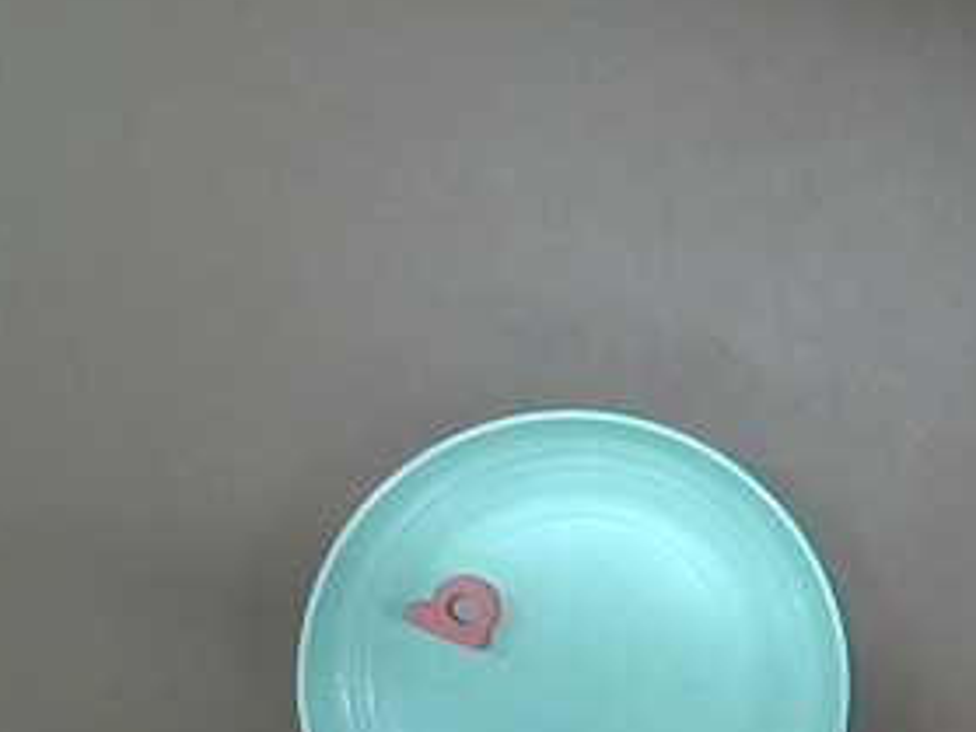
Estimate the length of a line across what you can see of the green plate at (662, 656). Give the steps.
True size ≈ 19.8 cm
Edges: (299, 684), (848, 684)
Size in the image = 848 − 299 = 549 px
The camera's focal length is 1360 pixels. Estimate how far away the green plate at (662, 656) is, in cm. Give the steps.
Distance from the camera = focal length × true size / size in the image = 1360 × 19.8 / 549 = 49.0 cm
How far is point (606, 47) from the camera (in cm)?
49.5
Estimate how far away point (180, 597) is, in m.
0.513
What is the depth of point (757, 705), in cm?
50.6
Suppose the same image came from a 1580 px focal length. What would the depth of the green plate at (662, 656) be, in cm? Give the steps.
Distance from the camera = focal length × true size / size in the image = 1580 × 19.8 / 549 = 57.0 cm
